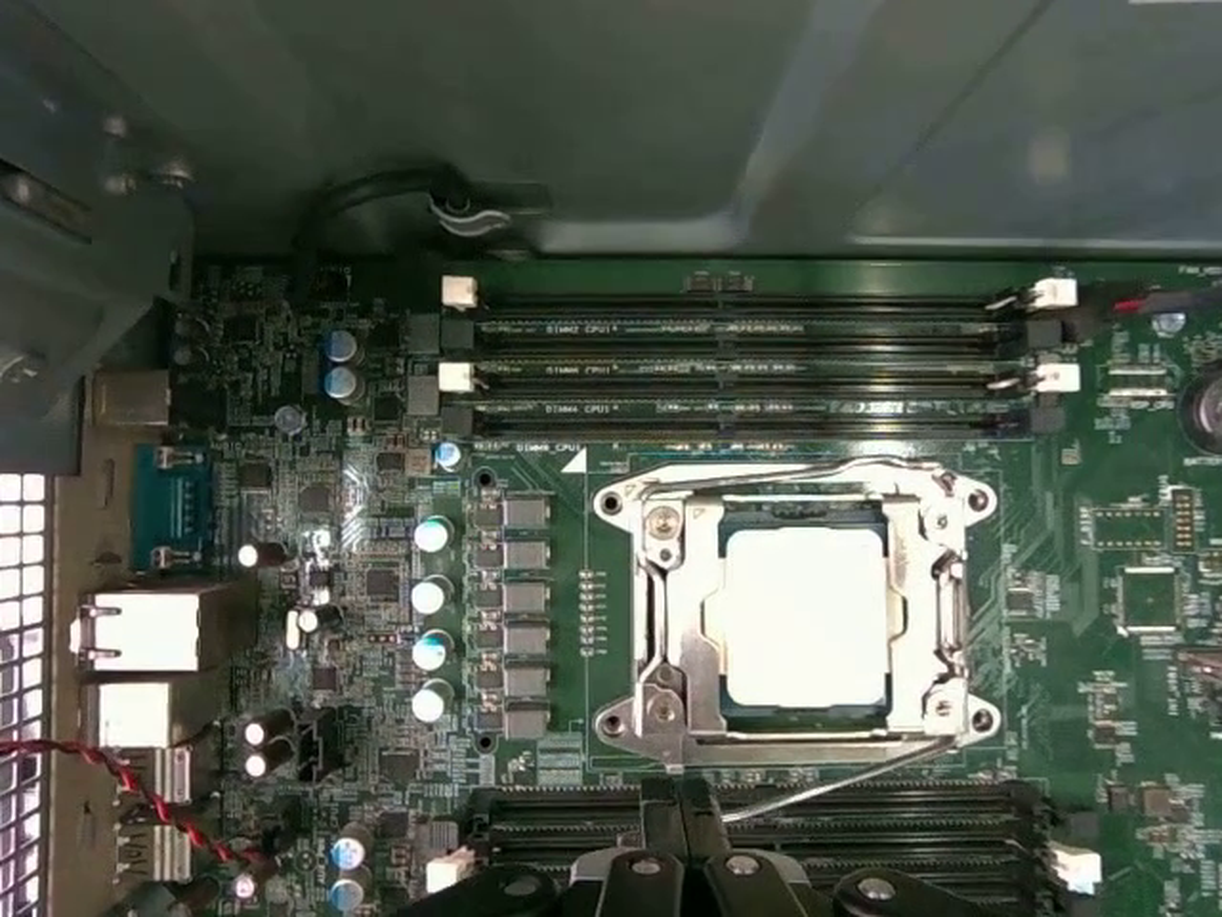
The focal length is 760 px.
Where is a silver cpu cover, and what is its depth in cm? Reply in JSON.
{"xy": [799, 587], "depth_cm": 18.4}
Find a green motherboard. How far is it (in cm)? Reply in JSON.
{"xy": [392, 476], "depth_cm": 19.2}
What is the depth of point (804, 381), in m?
0.193
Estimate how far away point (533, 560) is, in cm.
18.4
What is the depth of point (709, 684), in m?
0.184
